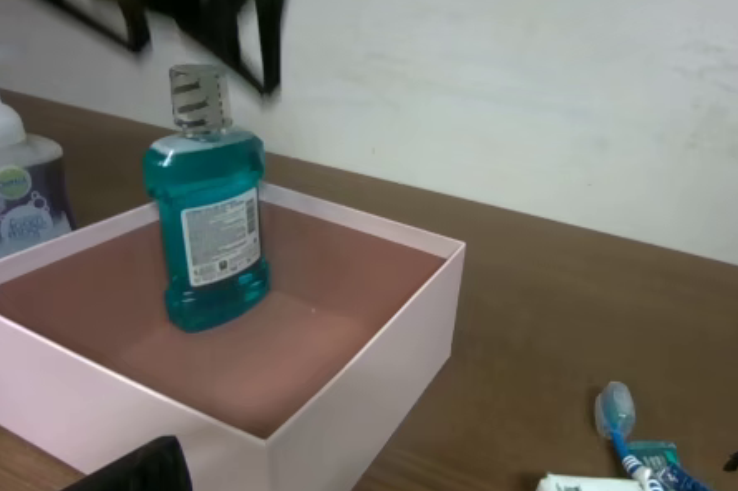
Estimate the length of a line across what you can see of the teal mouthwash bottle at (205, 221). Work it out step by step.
True size ≈ 17.4 cm
Edges: (199, 66), (210, 326)
Size in pixels = √((210 - 199)² + (326 - 66)²) = 260 px
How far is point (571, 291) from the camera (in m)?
0.490
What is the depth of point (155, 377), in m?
0.337
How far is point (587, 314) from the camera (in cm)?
45.9
